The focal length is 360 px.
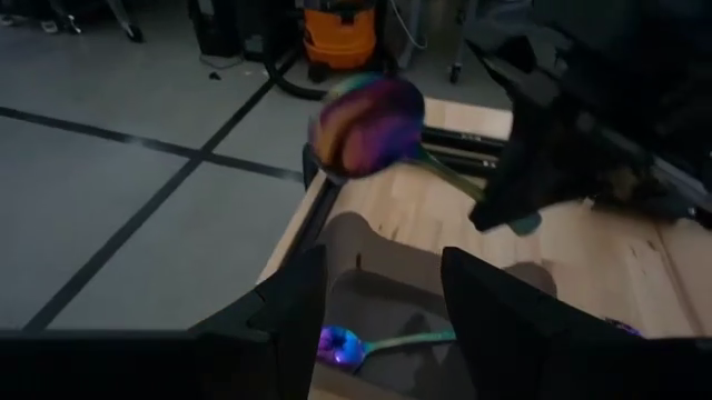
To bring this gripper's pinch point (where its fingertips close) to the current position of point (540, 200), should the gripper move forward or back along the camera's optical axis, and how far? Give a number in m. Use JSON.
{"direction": "forward", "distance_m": 0.091}

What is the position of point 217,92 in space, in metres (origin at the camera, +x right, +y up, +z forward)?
(-0.903, 0.711, 2.300)

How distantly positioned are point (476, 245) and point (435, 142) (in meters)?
0.177

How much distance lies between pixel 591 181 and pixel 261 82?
2455 mm

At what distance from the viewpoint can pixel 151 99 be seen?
223.2 centimetres

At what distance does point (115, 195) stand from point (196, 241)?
1.725 feet

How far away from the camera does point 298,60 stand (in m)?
2.577

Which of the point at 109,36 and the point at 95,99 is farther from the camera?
the point at 109,36

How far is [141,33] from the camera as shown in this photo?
2870 millimetres

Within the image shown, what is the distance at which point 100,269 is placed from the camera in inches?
53.47

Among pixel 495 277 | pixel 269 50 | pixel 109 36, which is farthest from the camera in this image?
pixel 109 36

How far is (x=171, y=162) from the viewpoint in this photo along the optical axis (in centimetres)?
180.4

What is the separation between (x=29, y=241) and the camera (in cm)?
144.1

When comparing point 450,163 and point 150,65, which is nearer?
point 450,163

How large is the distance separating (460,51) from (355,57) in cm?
74.1

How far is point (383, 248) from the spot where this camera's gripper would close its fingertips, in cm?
25.4

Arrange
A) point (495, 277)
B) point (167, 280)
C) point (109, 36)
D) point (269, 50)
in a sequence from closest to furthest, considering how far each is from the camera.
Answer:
point (495, 277) < point (167, 280) < point (269, 50) < point (109, 36)

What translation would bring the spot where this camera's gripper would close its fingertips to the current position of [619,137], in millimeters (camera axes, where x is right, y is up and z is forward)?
(112, 50, 58)

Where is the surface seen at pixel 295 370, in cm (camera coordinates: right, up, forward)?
(-1.2, -3.3, 7.1)

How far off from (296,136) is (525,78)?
1.857m

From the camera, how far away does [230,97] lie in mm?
2259

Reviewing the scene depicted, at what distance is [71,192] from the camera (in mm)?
1642

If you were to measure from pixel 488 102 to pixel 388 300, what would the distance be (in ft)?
6.934

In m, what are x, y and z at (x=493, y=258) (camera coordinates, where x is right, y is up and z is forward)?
(0.151, -0.062, 0.402)

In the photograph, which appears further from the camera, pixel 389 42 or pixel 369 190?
pixel 389 42

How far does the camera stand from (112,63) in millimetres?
2553

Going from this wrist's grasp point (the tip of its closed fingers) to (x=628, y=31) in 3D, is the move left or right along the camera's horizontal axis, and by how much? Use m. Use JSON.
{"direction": "right", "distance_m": 0.093}
